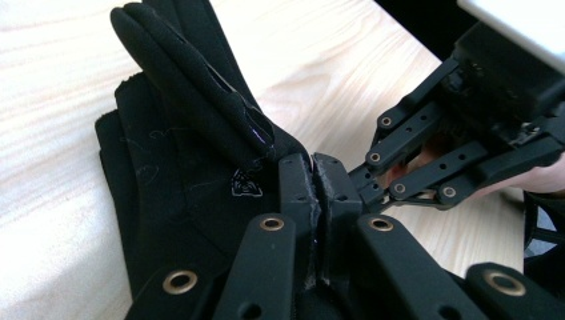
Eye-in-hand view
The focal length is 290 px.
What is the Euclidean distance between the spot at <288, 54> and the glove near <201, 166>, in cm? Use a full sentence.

In the real scene, the spot at <288, 54> and the glove near <201, 166> are separated by 15.0cm, point to point.

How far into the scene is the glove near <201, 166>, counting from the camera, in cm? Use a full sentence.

Relative to the camera, the glove near <201, 166> sits at a depth of 15.8cm.

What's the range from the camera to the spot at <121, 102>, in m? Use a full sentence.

The spot at <121, 102> lies at roughly 0.161m from the camera.

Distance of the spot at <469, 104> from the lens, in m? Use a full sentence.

The depth of the spot at <469, 104> is 0.146m.

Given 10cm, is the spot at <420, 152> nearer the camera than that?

no

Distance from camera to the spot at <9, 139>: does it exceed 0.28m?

no

